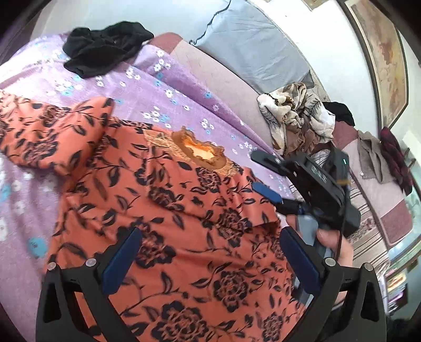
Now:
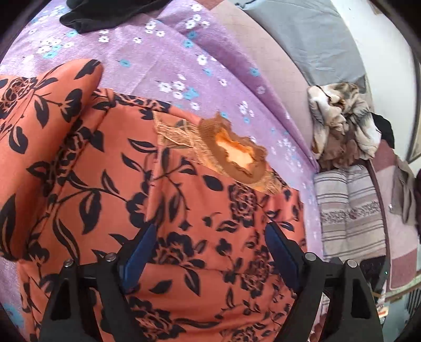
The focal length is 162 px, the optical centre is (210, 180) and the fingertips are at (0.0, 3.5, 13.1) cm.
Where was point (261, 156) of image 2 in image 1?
[221, 152]
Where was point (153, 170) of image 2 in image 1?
[147, 157]
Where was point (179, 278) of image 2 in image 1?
[168, 217]
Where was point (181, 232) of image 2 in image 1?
[166, 188]
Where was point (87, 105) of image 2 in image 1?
[105, 124]
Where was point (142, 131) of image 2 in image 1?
[138, 139]
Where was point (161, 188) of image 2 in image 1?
[153, 164]
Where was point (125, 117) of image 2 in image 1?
[127, 132]
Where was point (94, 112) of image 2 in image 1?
[110, 128]
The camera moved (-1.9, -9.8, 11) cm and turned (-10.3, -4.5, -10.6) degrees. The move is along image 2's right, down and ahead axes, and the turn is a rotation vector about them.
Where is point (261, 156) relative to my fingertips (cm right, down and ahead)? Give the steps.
In image 1: (221, 152)
Lens distortion: small
With the camera's turn undone = (221, 152) rotated by (10.3, 4.5, 10.6) degrees = (243, 124)
Parallax in y = 124 − 156 = -32 px
Pixels from centre = 124 − 180 = -56 px
Depth = (focal length × move down − pixels from centre × move ahead) ÷ parallax = (162 × (-9.8) − (-56) × 11) ÷ (-32) = (-1587.6 − (-616)) ÷ (-32) = -971.6 ÷ (-32) = 30.4 cm
Right of the camera ≈ 10.2 cm
Down from the camera ≈ -4.7 cm
From the fingertips = (right, down, depth) − fingertips = (10.2, -4.7, 30.4) − (0.0, 3.5, 13.1) = (10.2, -8.2, 17.3) cm
Between the fingers? no
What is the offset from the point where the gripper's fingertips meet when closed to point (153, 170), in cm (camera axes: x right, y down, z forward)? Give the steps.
In image 1: (147, 157)
Lens distortion: small
With the camera's turn undone = (147, 157) rotated by (10.3, 4.5, 10.6) degrees = (167, 117)
Parallax in y = 117 − 170 = -53 px
Pixels from centre = 117 − 180 = -63 px
Depth = (focal length × move down − pixels from centre × move ahead) ÷ parallax = (162 × (-9.8) − (-63) × 11) ÷ (-53) = (-1587.6 − (-693)) ÷ (-53) = -894.6 ÷ (-53) = 16.9 cm
Right of the camera ≈ -6.1 cm
Down from the camera ≈ -1.1 cm
From the fingertips = (right, down, depth) − fingertips = (-6.1, -1.1, 16.9) − (0.0, 3.5, 13.1) = (-6.1, -4.6, 3.8) cm
Between the fingers? no
